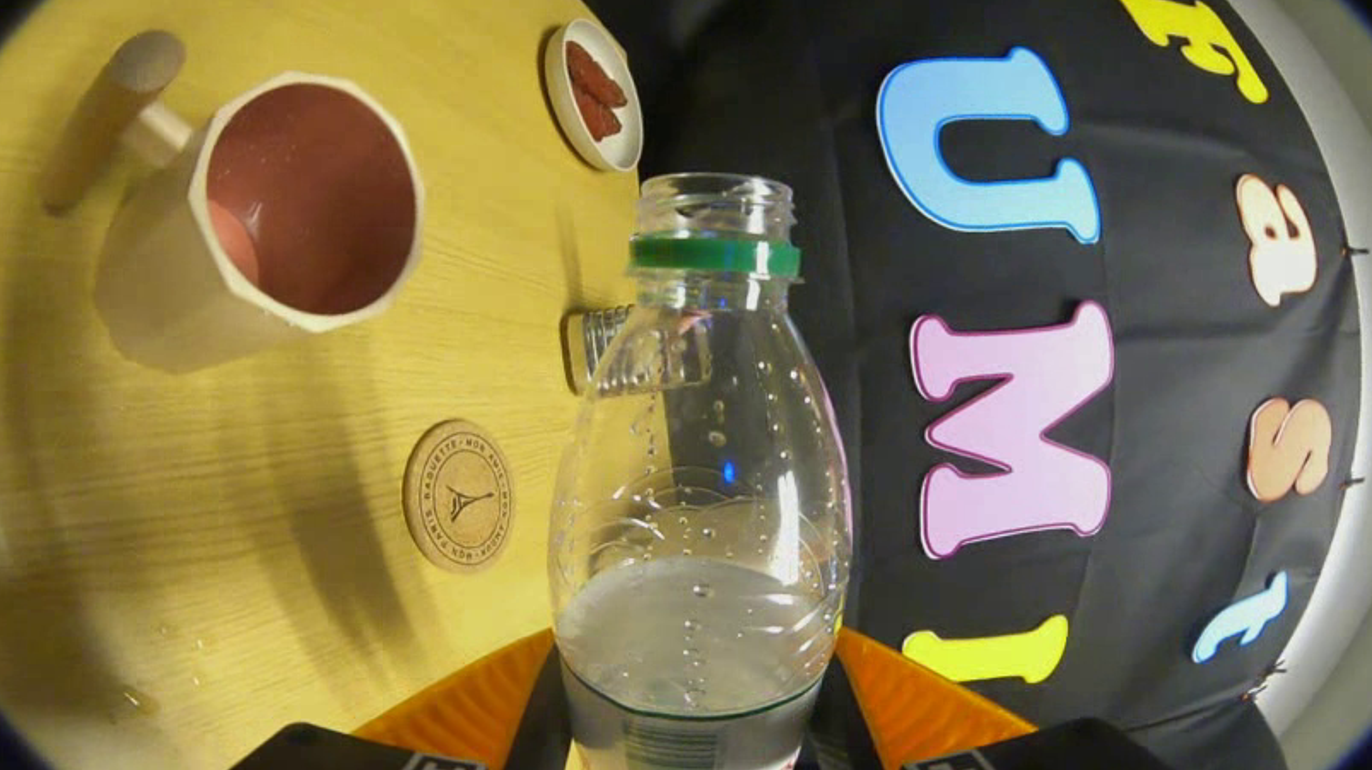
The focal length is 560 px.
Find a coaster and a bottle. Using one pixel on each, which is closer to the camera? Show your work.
Coaster: pixel (458, 494), depth: about 28.5 cm
Bottle: pixel (697, 514), depth: about 9.3 cm
Depths: 9.3 < 28.5
Closer: bottle
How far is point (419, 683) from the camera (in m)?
0.212
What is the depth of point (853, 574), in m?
0.686
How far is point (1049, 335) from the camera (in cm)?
59.1
